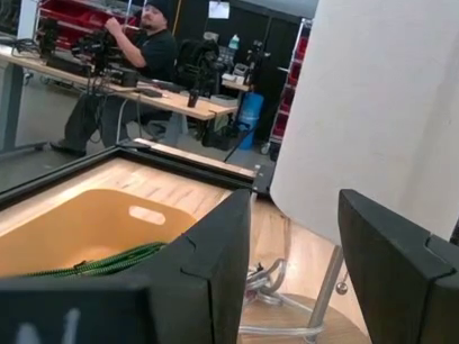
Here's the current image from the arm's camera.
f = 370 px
Q: Where's the yellow bin @ 71,234 relative to the claw, left or right?
A: left
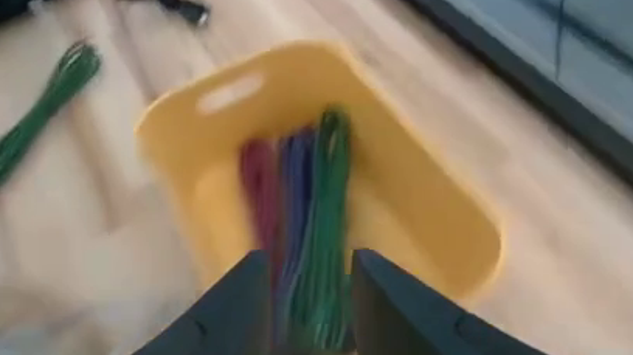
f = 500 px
Q: Where's the yellow tray @ 425,213 relative to the claw, left or right?
A: right
